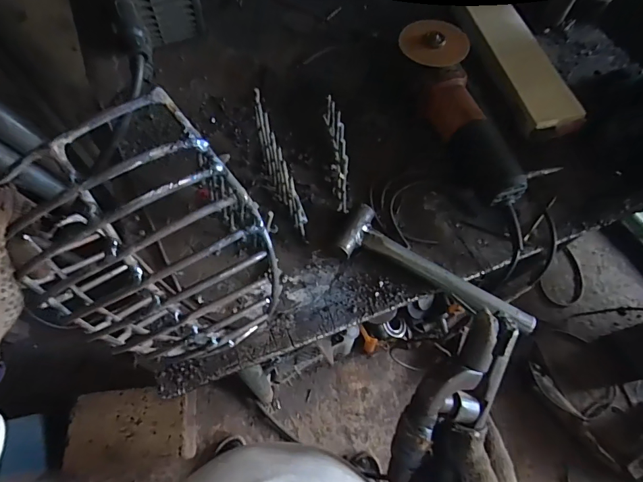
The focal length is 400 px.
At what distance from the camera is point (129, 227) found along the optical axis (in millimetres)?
482

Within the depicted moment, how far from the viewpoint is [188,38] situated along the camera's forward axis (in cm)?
61.0

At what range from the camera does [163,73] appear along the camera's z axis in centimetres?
60.0

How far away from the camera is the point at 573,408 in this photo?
121.9 cm

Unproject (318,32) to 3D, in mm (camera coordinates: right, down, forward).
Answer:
(-5, -351, 667)

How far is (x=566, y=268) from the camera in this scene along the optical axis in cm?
144.4

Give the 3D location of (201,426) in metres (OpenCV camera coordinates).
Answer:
(-0.360, 0.559, 1.188)

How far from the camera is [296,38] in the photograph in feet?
2.178

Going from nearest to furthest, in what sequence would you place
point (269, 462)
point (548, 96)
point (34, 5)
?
point (269, 462)
point (548, 96)
point (34, 5)

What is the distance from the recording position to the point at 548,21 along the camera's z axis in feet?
2.229

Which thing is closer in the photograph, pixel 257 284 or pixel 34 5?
pixel 257 284

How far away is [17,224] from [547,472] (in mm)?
1439

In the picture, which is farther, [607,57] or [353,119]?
[607,57]

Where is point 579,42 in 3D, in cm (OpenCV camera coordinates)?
(43.8, -33.7, 67.0)

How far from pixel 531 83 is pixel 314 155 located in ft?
1.126

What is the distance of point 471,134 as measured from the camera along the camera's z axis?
0.508m

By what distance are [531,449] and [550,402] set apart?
151 mm

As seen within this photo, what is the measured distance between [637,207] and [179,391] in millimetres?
596

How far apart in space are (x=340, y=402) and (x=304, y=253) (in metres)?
0.903

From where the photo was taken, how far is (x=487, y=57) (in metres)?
0.600

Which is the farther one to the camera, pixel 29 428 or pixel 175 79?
pixel 29 428

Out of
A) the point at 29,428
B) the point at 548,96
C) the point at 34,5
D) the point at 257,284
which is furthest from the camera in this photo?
the point at 29,428

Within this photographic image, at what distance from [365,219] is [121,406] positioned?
3.183 feet
